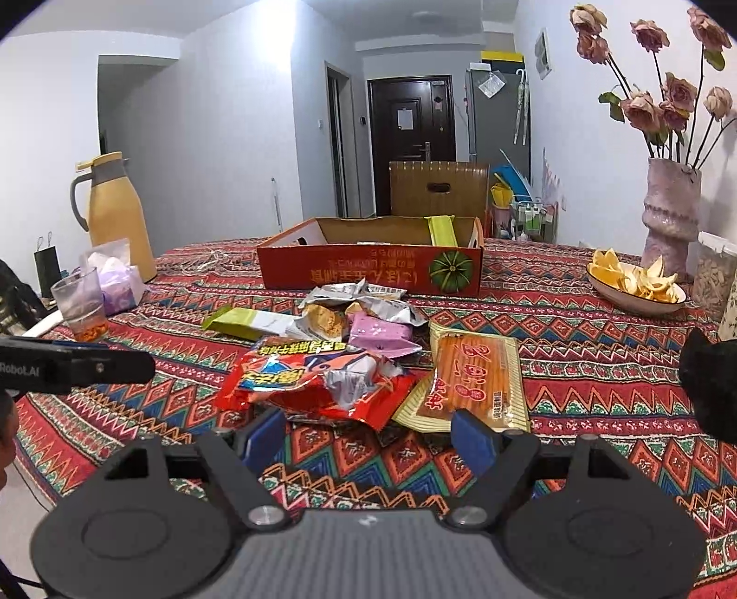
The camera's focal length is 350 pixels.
<question>Checking: how far is the pink packet @ (378, 333) from my camera right now in mm?</question>
<answer>335</answer>
<question>I need the depth offset of the yellow thermos @ (116, 216) relative to the red crisp bag @ (318, 381), please. I need it in mm.</question>
<answer>327</answer>
<question>Estimate how far the yellow thermos @ (116, 216) lies from the green-white bar @ (250, 323) in the physical scene. I need it in mm.</question>
<answer>494</answer>
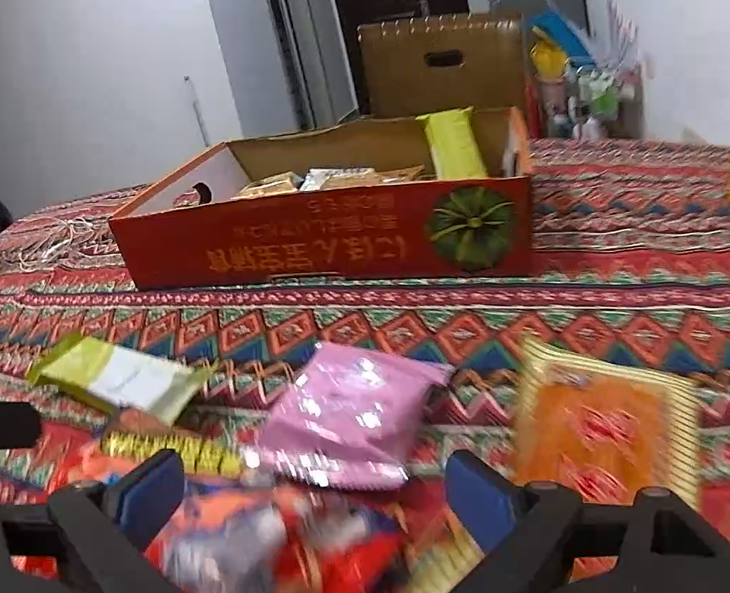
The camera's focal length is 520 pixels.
<question>Checking: how far is the pink packet @ (351, 419) from my camera right now in mm?</question>
<answer>220</answer>
<question>I need the depth offset of the surface at (673, 251) relative to the flat orange packet @ (603, 426), please. I need it in mm.</question>
<answer>139</answer>
<question>Estimate how far the pink packet @ (351, 419) lies from the flat orange packet @ (603, 426) in the physical scene. I need it in mm.</question>
<answer>109</answer>
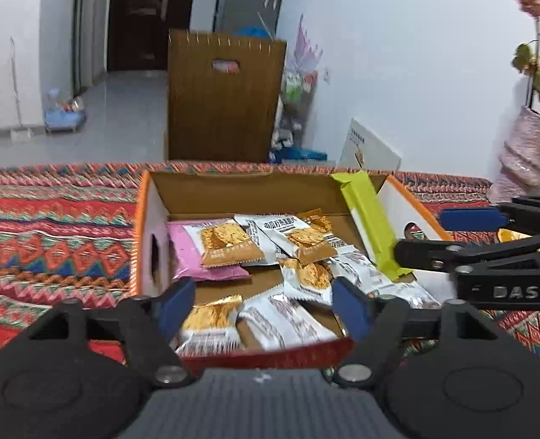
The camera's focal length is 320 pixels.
<question>Checking: how far is the surface at (363, 203) from my camera right now in mm?</question>
<answer>375</answer>
<question>I need the depth offset of the green bar @ (368, 215) relative to the pink packet @ (186, 253), please. I need it in mm.</question>
<answer>58</answer>
<question>Estimate how far the green bar @ (368, 215) lies from the open cardboard box @ (149, 219) in the physical scene. I need it in mm.</question>
<answer>248</answer>
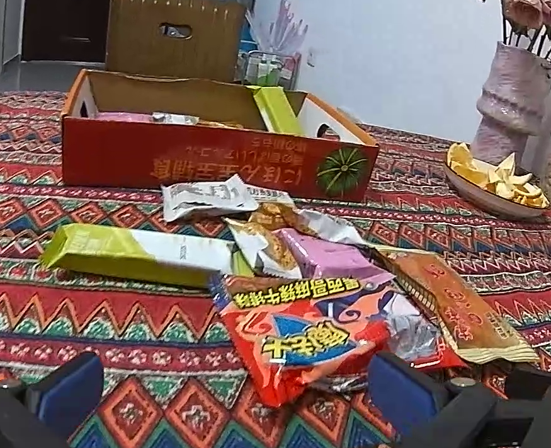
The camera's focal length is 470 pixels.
<question>Checking: how far is the orange cardboard box @ (216, 166) from my camera right now in mm?</question>
<answer>460</answer>
<question>I need the depth offset of the green-white bar @ (141, 254) relative to the red crisp bag @ (298, 343), please. I need it in mm.</question>
<answer>57</answer>
<question>Estimate how far the green-white bar @ (141, 254) lies from the orange cardboard box @ (216, 166) in the physical scene. I need it in mm.</question>
<answer>167</answer>
